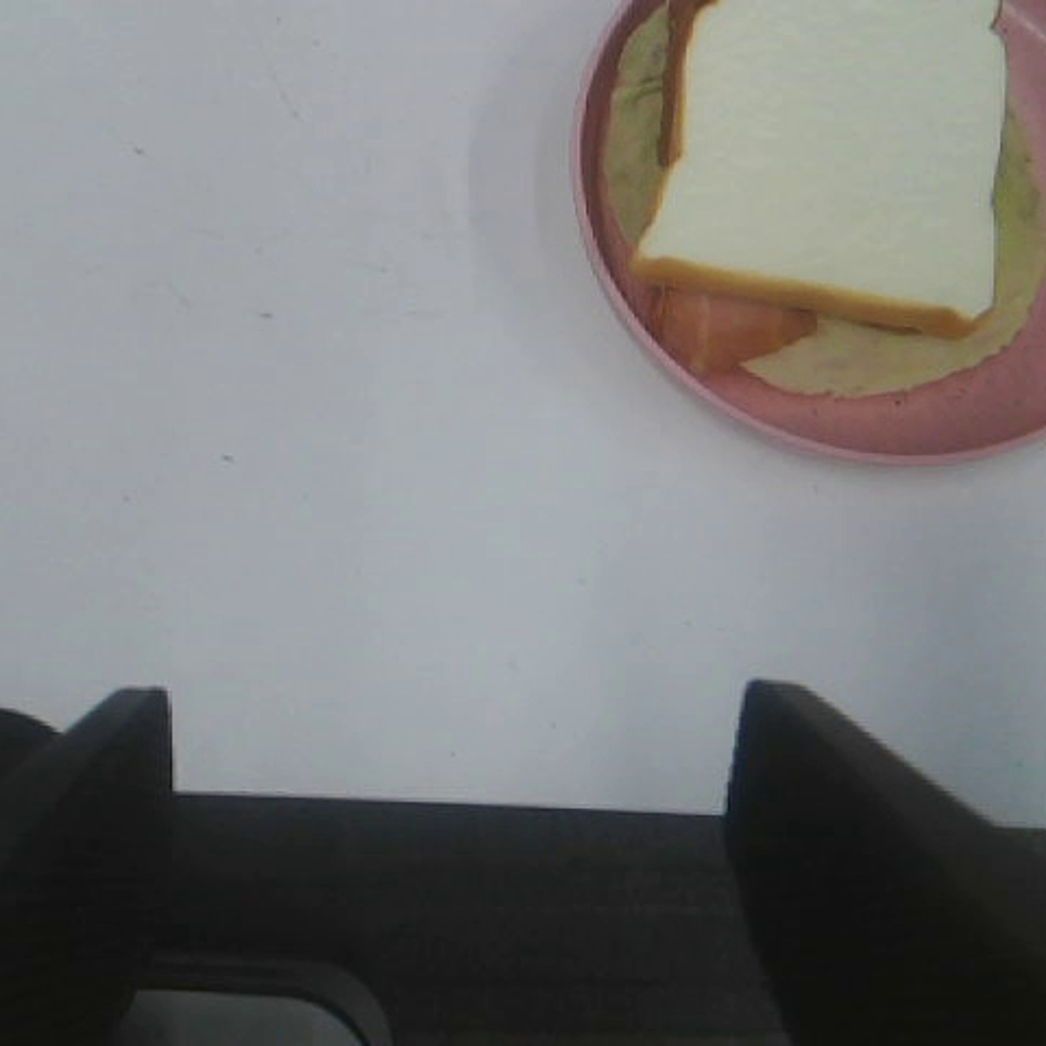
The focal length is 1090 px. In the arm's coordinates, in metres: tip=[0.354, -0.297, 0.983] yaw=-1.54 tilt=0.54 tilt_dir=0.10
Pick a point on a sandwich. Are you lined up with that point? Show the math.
Sandwich: pixel (833, 164)
Where the gripper would land: (462, 711)
Offset right in the picture: about 0.114 m
Offset up in the picture: about 0.170 m
Picture right, in the arm's axes = (cos(yaw), sin(yaw)) = (cos(-1.54), sin(-1.54)) = (0.031, -1.000)
Picture up, in the arm's axes = (-sin(yaw), cos(yaw)) = (1.000, 0.031)
Move = offset right * picture right + offset up * picture up = 0.114 * (0.031, -1.000) + 0.170 * (1.000, 0.031) = (0.174, -0.109) m
New position = tip + move = (0.354, -0.297) + (0.174, -0.109) = (0.528, -0.406) m
Distance to move = sqrt(0.174^2 + (-0.109)^2) = 0.205 m
Lined up (within 0.02 m)? 0.205 >= 0.02, so no
